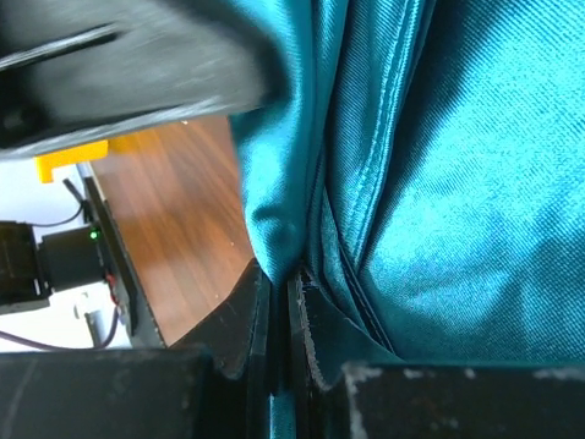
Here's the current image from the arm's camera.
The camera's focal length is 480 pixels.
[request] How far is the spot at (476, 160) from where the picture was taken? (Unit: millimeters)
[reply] 93 mm
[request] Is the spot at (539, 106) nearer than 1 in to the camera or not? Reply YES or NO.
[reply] NO
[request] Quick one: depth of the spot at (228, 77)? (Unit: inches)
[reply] 4 in
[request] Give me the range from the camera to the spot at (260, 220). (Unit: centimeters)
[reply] 12 cm
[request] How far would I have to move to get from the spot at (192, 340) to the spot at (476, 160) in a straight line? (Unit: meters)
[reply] 0.06 m
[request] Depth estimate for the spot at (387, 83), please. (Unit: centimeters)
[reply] 10 cm
